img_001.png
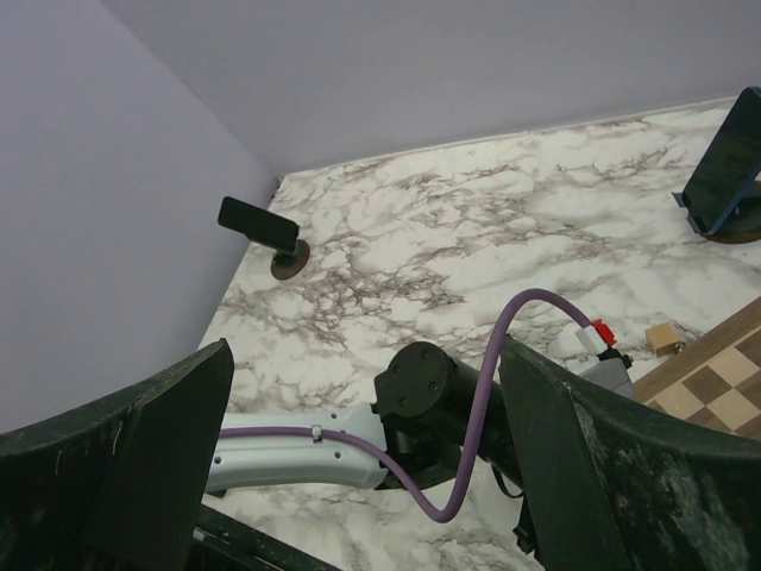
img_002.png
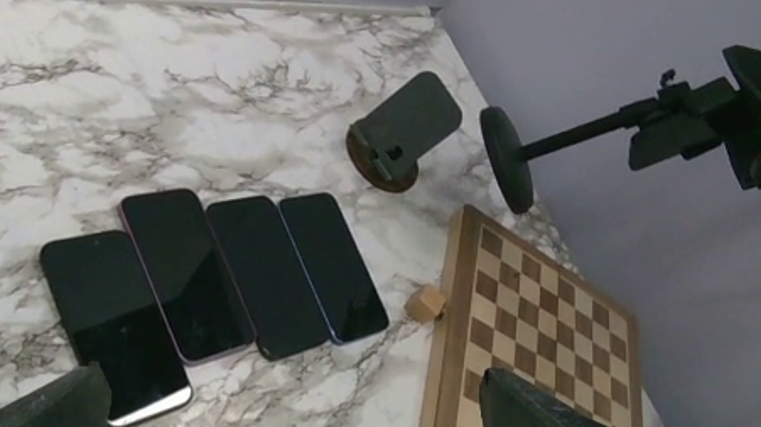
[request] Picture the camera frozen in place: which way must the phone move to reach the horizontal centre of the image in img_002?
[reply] right
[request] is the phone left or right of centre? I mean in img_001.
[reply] right
